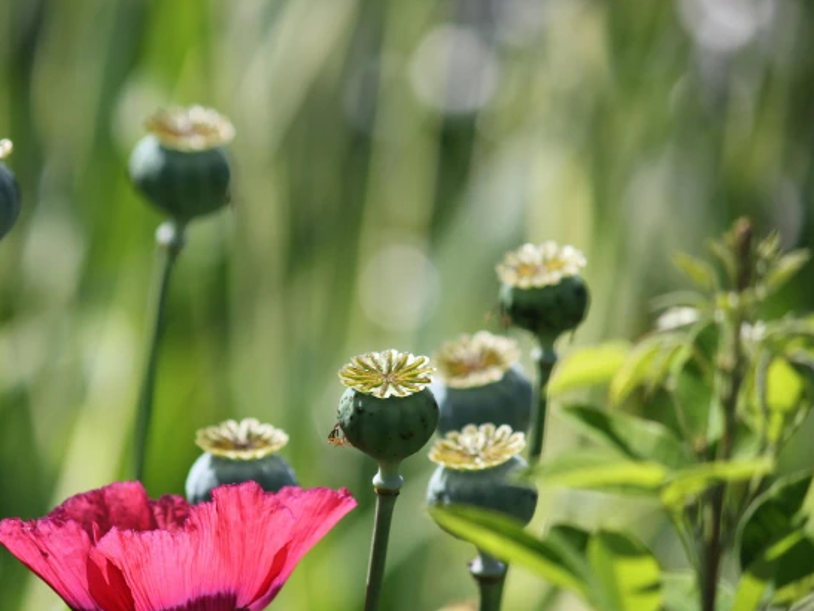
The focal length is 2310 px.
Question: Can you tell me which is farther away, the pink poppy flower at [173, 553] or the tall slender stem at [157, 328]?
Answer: the tall slender stem

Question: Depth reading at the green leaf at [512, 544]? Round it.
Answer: approx. 55 centimetres

